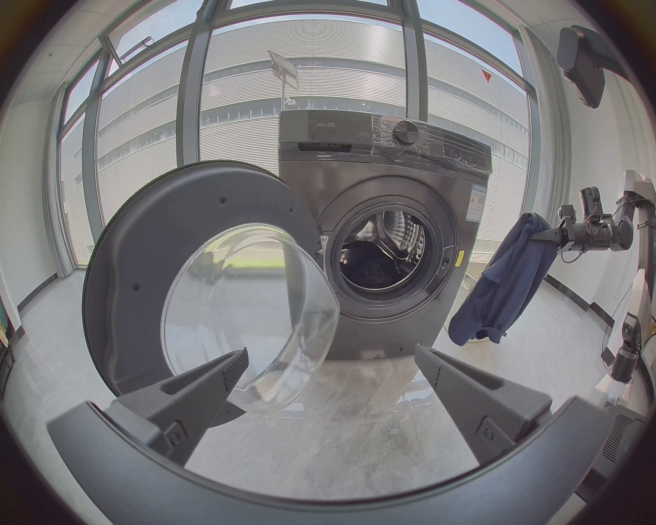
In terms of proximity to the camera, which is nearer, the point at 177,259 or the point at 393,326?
the point at 177,259

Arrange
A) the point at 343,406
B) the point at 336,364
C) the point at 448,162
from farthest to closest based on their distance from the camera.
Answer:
the point at 336,364
the point at 343,406
the point at 448,162

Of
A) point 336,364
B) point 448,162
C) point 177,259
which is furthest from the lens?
point 336,364

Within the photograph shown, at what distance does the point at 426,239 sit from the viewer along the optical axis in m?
0.492

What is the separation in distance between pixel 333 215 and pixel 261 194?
0.761ft

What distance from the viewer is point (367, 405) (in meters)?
0.504

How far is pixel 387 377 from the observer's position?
60.1 centimetres

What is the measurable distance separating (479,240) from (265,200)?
1865mm

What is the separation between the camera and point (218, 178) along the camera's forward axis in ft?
0.535

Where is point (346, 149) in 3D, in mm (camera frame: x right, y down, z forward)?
(42, -251, 353)

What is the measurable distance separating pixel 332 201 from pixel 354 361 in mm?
625

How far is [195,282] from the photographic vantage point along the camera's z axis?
16.6 centimetres

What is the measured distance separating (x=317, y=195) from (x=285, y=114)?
204mm

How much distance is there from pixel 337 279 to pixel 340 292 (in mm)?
46

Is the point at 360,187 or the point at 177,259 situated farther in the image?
the point at 360,187

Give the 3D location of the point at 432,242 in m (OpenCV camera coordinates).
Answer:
(0.299, -0.057, 0.464)

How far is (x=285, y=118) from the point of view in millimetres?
322

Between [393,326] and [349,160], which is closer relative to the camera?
[349,160]

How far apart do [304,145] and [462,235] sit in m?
0.496

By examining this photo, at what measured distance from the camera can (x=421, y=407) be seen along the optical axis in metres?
0.472

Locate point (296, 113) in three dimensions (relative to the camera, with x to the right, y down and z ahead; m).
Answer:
(-0.070, -0.330, 0.320)

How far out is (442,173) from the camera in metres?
0.372

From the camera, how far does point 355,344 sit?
2.038 feet
